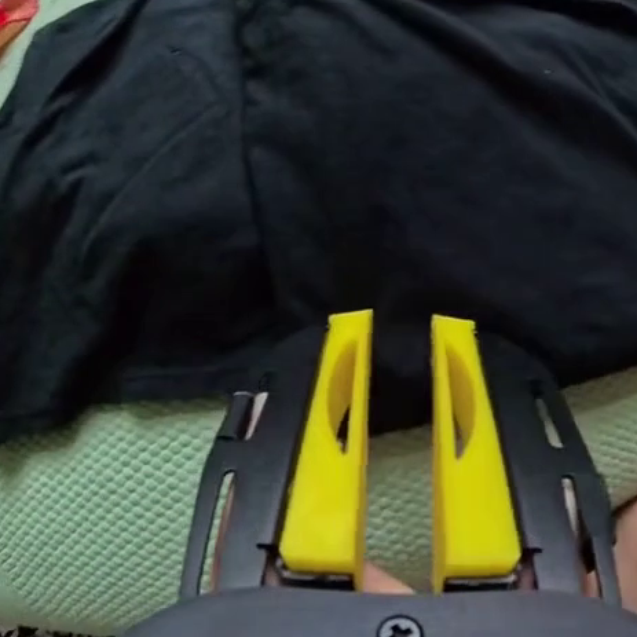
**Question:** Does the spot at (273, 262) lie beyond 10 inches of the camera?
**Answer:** No.

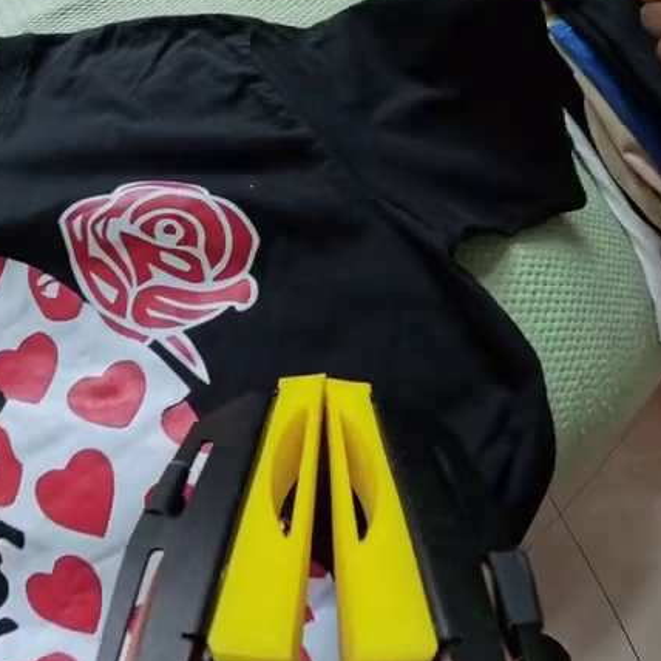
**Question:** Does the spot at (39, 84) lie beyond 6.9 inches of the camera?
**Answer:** Yes.

